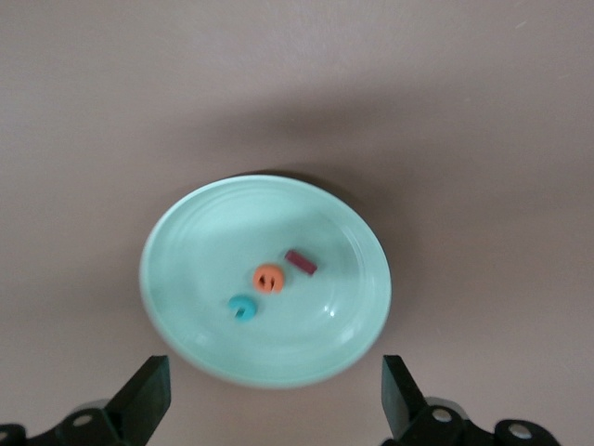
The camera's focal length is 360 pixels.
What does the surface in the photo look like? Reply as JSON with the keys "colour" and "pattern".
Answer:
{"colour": "greyish brown", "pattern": "plain"}
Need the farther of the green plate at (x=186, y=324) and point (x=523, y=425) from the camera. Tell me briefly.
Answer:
The green plate at (x=186, y=324) is more distant.
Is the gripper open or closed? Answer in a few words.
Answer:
The gripper is open.
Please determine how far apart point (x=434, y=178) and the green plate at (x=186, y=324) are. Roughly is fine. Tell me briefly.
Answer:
Estimated: 24 cm.
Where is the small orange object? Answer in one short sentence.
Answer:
The small orange object is on the plate, between the blue object and the dark red one.
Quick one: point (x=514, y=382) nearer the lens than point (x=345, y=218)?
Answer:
no
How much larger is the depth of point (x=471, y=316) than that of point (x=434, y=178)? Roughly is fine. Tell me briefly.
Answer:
My estimate is 5 cm.
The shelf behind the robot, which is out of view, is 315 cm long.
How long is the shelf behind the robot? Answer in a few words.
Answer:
315 cm
